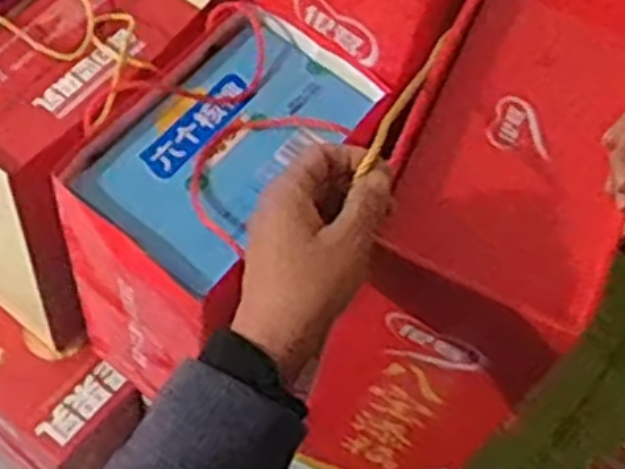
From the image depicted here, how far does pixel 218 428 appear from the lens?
412 millimetres

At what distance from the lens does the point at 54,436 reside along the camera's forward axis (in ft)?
3.661

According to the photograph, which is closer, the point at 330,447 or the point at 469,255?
the point at 469,255

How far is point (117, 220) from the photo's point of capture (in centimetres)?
65.5

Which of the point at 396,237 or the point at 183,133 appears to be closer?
the point at 396,237

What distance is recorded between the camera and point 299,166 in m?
0.474

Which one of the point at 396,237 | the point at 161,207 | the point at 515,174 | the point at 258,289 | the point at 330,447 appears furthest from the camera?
the point at 330,447

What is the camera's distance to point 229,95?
71.3 cm

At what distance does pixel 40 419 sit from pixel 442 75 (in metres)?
0.748

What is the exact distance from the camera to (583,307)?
0.531 m

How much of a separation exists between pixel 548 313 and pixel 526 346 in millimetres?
32

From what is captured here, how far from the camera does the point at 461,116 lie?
611 mm

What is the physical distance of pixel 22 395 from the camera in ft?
3.729

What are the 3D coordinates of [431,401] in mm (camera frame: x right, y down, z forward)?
(83, 117, 666)

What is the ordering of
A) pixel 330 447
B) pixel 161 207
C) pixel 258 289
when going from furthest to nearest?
pixel 330 447 → pixel 161 207 → pixel 258 289

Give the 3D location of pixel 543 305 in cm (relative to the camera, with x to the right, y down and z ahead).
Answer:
(12.8, 3.9, 52.6)

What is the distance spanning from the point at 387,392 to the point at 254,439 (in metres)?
0.279

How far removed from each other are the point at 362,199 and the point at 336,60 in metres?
0.281

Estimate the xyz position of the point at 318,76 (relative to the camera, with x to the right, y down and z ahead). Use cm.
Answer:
(0.5, -12.7, 74.8)

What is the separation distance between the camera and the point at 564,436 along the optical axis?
0.976m

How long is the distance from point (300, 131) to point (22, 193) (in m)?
0.280

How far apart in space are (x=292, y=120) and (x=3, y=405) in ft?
2.100

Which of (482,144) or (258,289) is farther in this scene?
(482,144)
